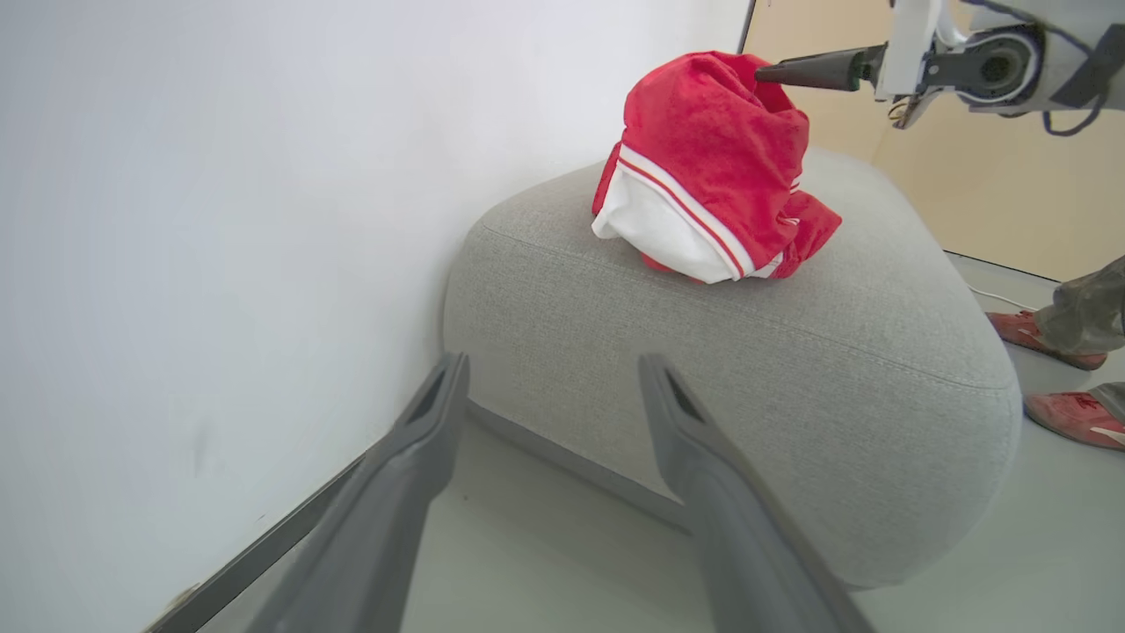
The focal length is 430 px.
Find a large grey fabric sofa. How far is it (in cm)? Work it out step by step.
Pixel: (791, 370)
Edges: (470, 232), (1019, 435)
Span in the image = sqrt((1019 - 470)^2 + (435 - 232)^2) = 585 px
True span ≈ 51.7 cm
Depth = focal length * true span / span in the image = 430 * 51.7 / 585 = 38.0 cm
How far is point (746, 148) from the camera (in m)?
0.325
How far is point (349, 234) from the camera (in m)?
0.403
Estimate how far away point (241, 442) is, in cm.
37.6
